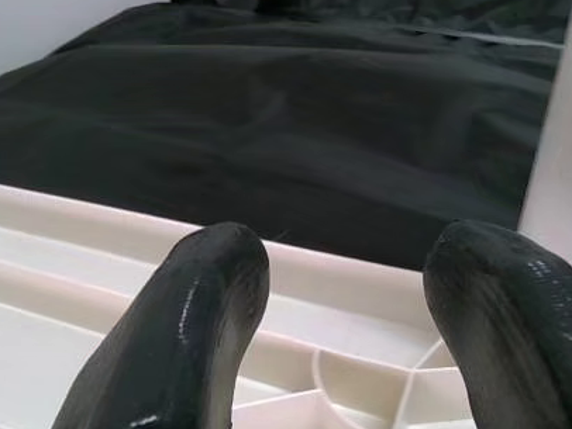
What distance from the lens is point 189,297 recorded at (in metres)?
0.070

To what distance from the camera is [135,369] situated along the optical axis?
6.0 cm

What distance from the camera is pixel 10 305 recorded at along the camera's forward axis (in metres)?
0.295

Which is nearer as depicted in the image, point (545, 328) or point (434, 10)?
point (545, 328)

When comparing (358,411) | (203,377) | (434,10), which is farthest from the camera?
(434,10)

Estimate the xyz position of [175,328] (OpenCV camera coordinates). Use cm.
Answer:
(-1.2, 1.3, 6.4)

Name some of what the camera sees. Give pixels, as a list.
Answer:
- ribbed underside [10, 346]

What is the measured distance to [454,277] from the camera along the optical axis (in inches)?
3.39

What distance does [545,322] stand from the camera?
64mm

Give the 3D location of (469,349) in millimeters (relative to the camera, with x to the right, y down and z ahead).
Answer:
(26, 19, 80)

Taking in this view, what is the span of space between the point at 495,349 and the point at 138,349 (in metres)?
0.043

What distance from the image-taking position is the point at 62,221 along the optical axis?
0.319 meters

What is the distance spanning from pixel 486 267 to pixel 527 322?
12 mm

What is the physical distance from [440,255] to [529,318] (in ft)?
0.094

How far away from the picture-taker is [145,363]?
0.200ft

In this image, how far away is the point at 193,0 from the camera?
0.802m
